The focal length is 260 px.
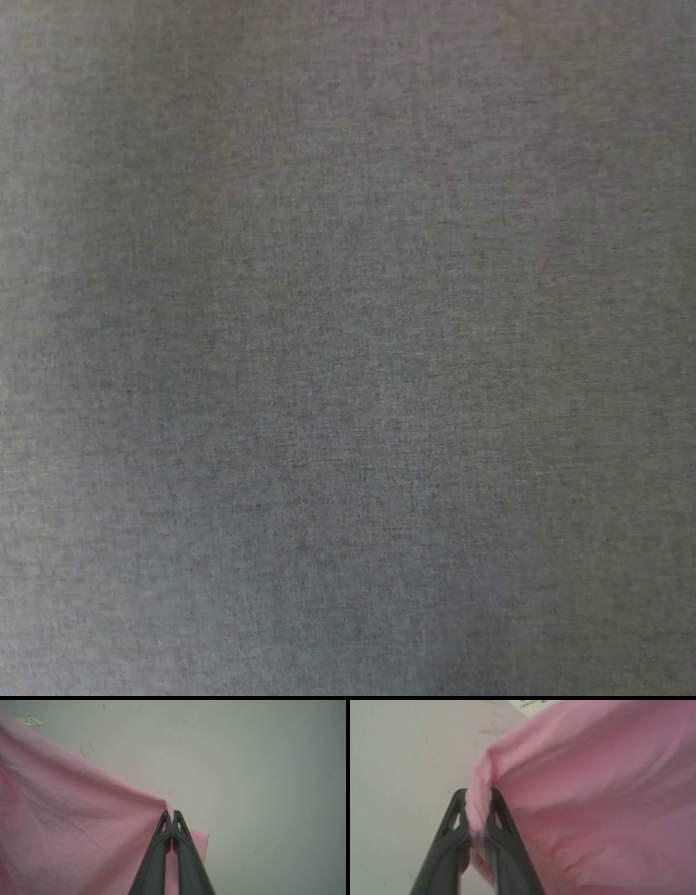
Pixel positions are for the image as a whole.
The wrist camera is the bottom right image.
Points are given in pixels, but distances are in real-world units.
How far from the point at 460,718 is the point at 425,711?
2.6 centimetres

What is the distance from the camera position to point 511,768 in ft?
0.361

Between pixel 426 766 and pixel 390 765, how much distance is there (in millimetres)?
24

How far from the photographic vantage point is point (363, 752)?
0.155m

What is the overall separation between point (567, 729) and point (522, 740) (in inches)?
0.81

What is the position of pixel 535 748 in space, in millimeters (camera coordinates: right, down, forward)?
(6, -21, 111)

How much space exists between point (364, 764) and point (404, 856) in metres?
0.077

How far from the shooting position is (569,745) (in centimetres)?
11.9

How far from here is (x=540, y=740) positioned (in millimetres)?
111

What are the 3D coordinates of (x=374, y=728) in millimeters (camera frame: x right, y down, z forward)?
(-98, -45, 153)

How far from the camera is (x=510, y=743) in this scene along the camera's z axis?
10.8 centimetres

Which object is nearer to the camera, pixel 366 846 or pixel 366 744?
pixel 366 744

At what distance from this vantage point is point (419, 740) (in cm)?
16.7

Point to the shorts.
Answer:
(664, 796)

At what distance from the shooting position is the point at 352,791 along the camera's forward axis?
0.160 meters

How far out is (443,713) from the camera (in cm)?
16.7
